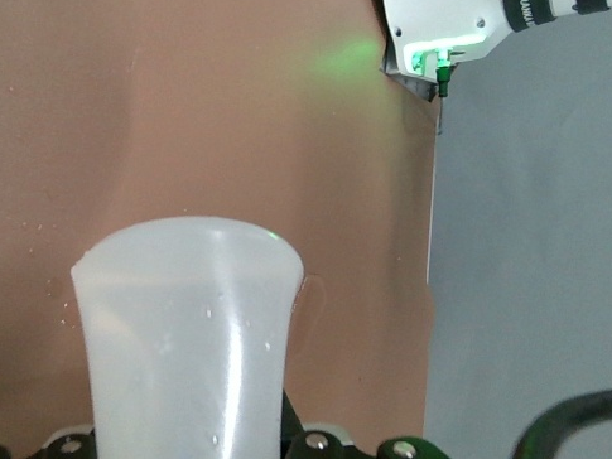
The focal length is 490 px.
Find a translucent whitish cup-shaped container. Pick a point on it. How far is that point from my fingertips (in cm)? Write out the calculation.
Where the fingertips would meet: at (205, 397), depth ≈ 16.4 cm
Translucent whitish cup-shaped container: at (186, 299), depth ≈ 11.8 cm
Ahead = object depth - fingertip depth = 11.8 - 16.4 = -4.6 cm
Right of the fingertips ≈ -0.2 cm
Down from the fingertips ≈ -4.1 cm
Straight-line distance = sqrt(ahead^2 + right^2 + down^2) = sqrt((-4.6)^2 + (-0.2)^2 + (-4.1)^2) = 6.2 cm
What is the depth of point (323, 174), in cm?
43.7
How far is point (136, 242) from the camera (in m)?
0.13
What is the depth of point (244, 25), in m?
0.34
